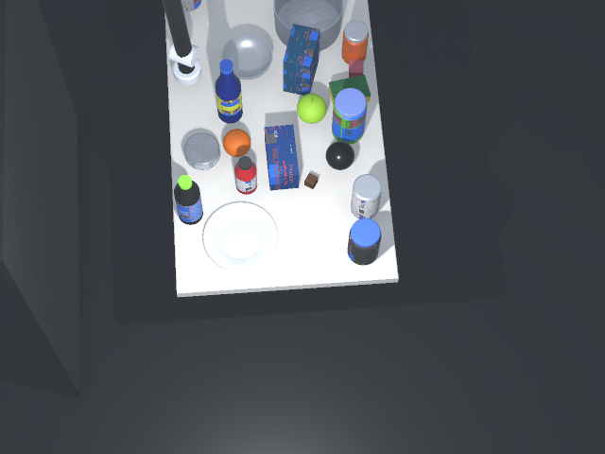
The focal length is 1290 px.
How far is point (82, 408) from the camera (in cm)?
362.2
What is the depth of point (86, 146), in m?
3.93
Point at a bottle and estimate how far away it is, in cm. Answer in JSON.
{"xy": [228, 94], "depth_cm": 296.3}
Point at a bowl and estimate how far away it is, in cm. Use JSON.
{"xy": [248, 55], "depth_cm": 316.3}
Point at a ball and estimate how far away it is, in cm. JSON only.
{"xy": [339, 155], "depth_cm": 299.5}
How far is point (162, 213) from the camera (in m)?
3.85
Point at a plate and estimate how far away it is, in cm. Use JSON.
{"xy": [240, 236], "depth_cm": 298.0}
